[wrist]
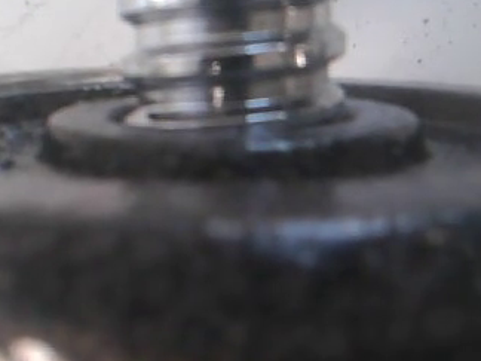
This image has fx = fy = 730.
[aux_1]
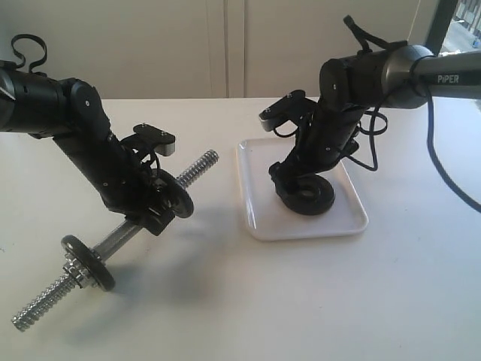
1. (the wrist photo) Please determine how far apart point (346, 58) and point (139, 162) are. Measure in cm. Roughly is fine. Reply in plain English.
It's about 7 centimetres.
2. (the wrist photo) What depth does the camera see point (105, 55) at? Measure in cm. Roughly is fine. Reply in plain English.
It's about 13 centimetres away.
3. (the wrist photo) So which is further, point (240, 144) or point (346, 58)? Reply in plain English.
Point (346, 58).
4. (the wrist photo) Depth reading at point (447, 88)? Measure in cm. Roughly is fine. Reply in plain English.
I'd estimate 15 centimetres.
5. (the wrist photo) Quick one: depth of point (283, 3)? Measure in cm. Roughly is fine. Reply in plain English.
Somewhere near 9 centimetres.
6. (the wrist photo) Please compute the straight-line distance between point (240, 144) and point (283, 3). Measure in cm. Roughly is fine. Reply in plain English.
Somewhere around 2 centimetres.
